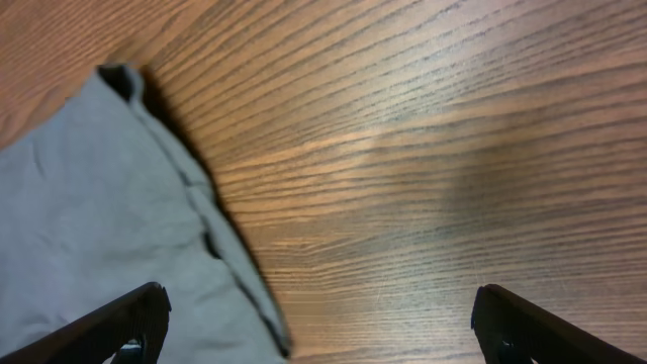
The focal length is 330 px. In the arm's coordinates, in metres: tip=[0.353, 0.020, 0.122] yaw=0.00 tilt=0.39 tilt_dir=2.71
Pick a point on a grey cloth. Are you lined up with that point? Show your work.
Grey cloth: pixel (111, 216)
Going straight down, the gripper lands at: (393, 183)
Offset right in the image: about -0.269 m
Offset up in the image: about -0.062 m
Image right, in the arm's axes = (cos(yaw), sin(yaw)) = (cos(0.00), sin(0.00)) = (1.000, 0.000)
Image up, in the arm's axes = (-sin(yaw), cos(yaw)) = (0.000, 1.000)
Move = offset right * image right + offset up * image up = -0.269 * (1.000, 0.000) + (-0.062) * (0.000, 1.000) = (-0.269, -0.062) m
Goal = tip + move = (0.353, 0.020) + (-0.269, -0.062) = (0.084, -0.042) m
Length of the move = sqrt((-0.269)^2 + (-0.062)^2) = 0.276 m
Lined up (within 0.02 m)? 0.276 >= 0.02, so no
